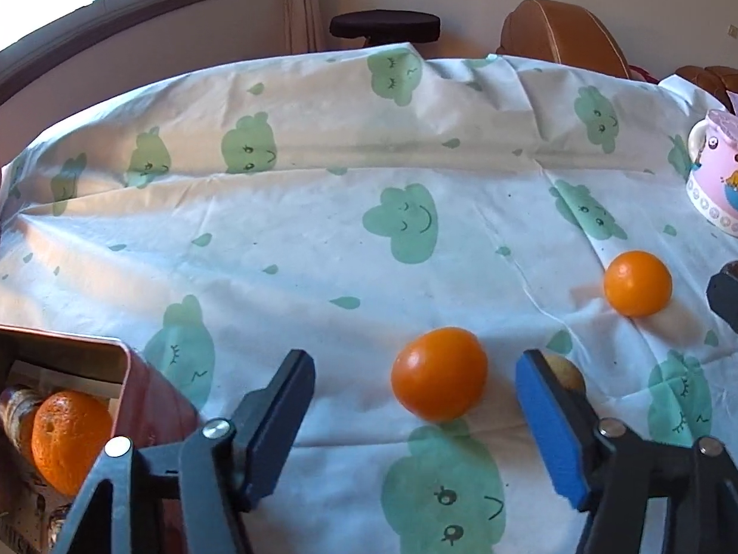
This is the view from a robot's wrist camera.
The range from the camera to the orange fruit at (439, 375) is 120 mm.
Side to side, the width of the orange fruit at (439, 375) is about 36 mm.
